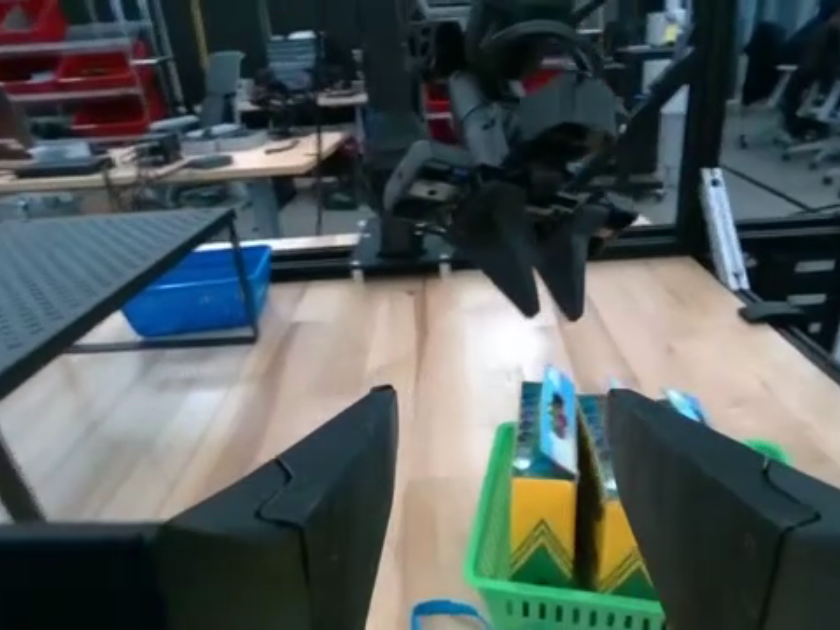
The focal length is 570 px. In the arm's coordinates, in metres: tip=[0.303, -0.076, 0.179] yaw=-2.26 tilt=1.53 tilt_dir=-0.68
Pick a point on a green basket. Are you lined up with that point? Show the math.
Green basket: pixel (580, 604)
Where the gripper would land if it went straight down: below the picture
Error right in the picture ≈ 0.029 m
Error up in the picture ≈ 0.070 m
Picture right, in the arm's axes = (cos(yaw), sin(yaw)) = (cos(-2.26), sin(-2.26)) = (-0.636, -0.772)
Picture up, in the arm's axes = (-sin(yaw), cos(yaw)) = (0.772, -0.636)
Move = error right × picture right + error up × picture up = 0.029 × (-0.636, -0.772) + 0.070 × (0.772, -0.636) = (0.036, -0.067) m
New position = tip + move = (0.303, -0.076) + (0.036, -0.067) = (0.339, -0.143) m
Distance to move = √(0.036² + (-0.067)²) = 0.076 m
Lined up (within 0.02 m)? 0.076 ≥ 0.02, so no
